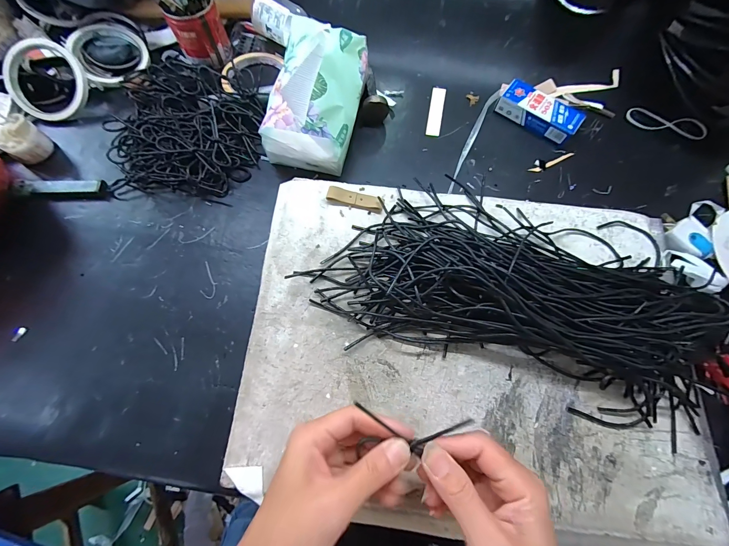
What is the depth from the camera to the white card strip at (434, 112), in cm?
42.6
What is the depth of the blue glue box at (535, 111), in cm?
41.2
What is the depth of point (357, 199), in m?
0.330
